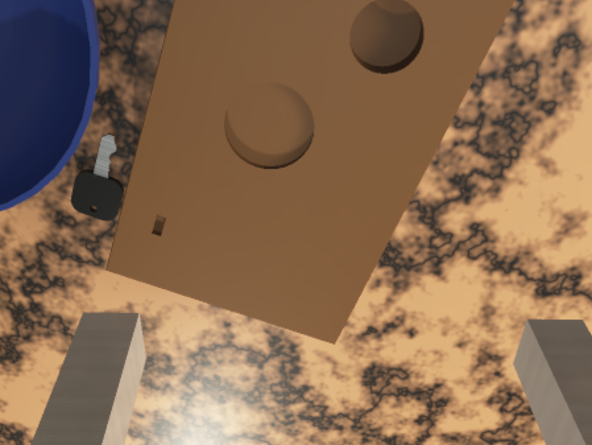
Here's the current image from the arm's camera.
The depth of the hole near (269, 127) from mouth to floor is 0.003 metres.
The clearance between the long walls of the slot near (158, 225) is 0.004 metres.
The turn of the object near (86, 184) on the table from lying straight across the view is 69°.
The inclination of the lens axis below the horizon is 62°.
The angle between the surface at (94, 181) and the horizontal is 1°.
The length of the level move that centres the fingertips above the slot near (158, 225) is 0.102 metres.
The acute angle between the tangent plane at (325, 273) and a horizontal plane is 0°.
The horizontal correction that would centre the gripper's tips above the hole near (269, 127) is 0.031 metres.
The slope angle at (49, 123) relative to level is 43°.
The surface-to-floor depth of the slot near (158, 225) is 0.003 metres.
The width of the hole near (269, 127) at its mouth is 0.038 metres.
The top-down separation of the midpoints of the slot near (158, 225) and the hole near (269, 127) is 0.071 metres.
